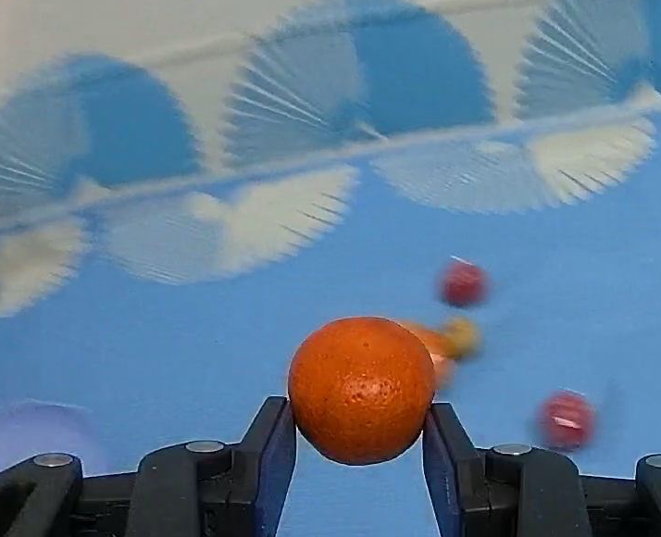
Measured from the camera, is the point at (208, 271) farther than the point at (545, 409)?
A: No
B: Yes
B
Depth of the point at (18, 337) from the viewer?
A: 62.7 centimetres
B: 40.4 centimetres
A
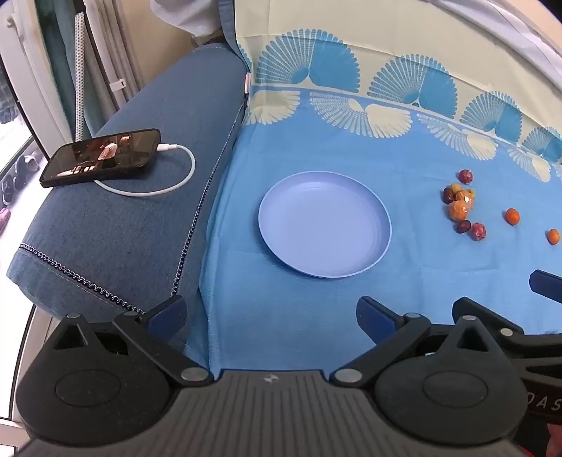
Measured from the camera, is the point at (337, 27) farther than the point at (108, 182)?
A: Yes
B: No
A
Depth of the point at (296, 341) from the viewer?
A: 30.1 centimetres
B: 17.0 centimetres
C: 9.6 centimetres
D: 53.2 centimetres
A
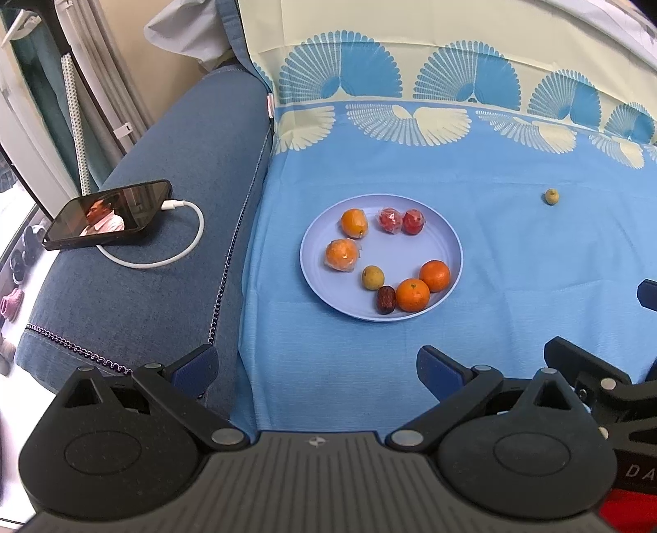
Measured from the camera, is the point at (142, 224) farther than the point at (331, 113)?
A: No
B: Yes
A
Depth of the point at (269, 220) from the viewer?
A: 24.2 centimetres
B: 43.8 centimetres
B
